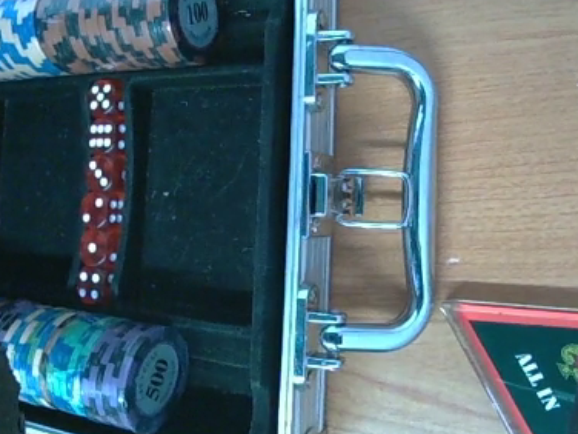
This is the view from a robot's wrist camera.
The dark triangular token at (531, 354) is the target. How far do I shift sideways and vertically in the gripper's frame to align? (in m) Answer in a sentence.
To center the dark triangular token at (531, 354) on the tool axis, the gripper moves 0.075 metres to the right and 0.068 metres down.
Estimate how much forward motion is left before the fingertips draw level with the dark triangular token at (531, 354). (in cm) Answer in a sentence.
The axial distance from the jaws to the dark triangular token at (531, 354) is 7.5 centimetres.
